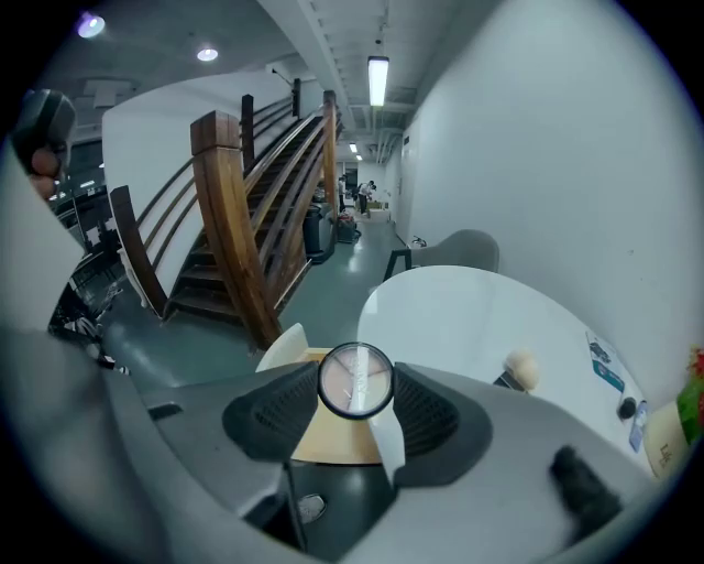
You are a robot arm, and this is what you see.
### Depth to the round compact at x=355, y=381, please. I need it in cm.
Maybe 9.3 cm.

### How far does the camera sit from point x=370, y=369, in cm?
Estimated at 9.6 cm.

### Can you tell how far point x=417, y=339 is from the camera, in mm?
229 mm, roughly.

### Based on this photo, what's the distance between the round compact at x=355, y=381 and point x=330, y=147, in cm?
Best guess: 277.5 cm.

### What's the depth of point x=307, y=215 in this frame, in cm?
Close to 183.0 cm.

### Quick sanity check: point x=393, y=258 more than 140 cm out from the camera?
No

